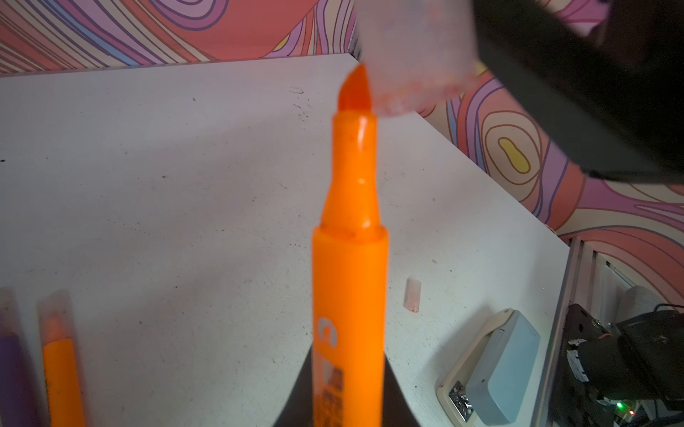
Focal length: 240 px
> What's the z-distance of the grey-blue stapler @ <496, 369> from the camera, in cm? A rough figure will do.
23
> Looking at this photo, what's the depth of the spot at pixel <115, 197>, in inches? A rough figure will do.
10
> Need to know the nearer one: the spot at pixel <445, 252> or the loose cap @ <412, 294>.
loose cap @ <412, 294>
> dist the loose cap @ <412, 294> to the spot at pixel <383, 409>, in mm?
267
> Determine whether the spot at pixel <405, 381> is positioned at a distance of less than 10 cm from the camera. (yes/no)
No
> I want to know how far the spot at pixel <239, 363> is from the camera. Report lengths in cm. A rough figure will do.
22
